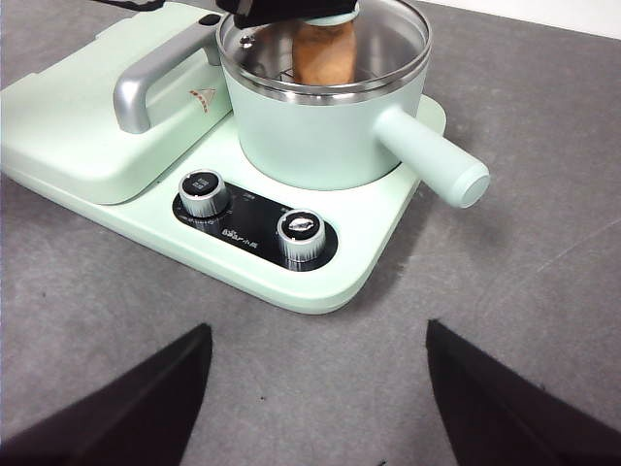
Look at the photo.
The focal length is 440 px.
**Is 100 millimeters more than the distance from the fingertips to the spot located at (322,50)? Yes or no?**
no

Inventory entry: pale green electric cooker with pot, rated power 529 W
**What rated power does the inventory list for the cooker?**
The inventory lists a rated power of 529 W.

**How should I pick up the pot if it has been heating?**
Hold it by its side handle

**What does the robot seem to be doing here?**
It seems to be handling a brown object at the pot on the cooker.

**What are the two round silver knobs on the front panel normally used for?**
Adjusting the cooker's settings

